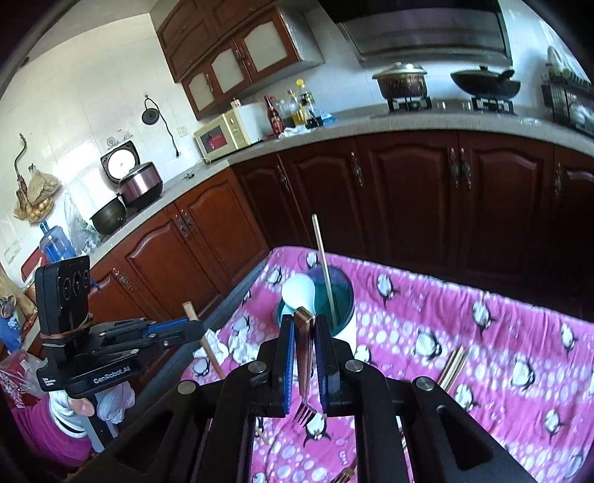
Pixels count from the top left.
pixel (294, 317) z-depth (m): 0.12
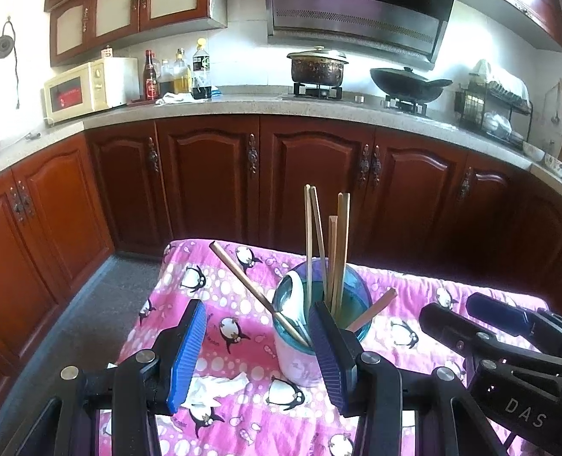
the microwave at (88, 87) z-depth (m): 0.92
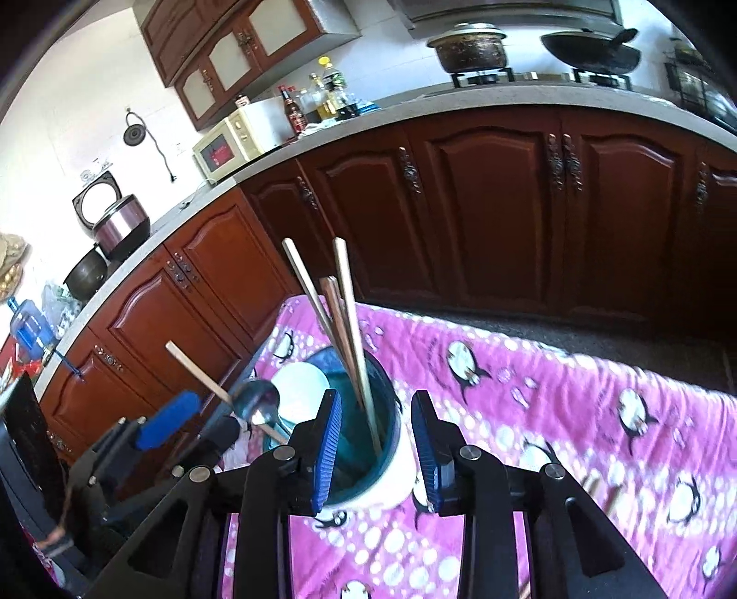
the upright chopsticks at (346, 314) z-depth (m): 0.19
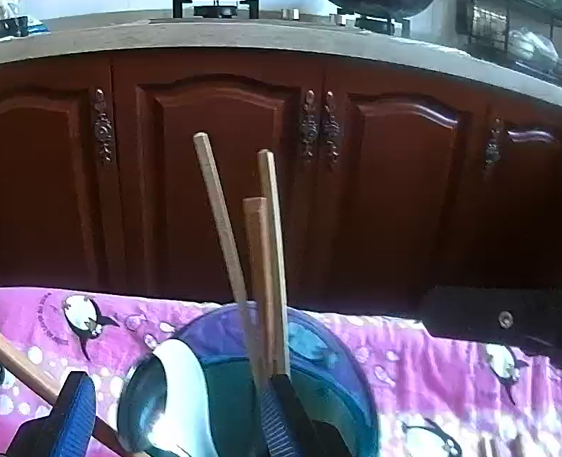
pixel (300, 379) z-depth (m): 0.23
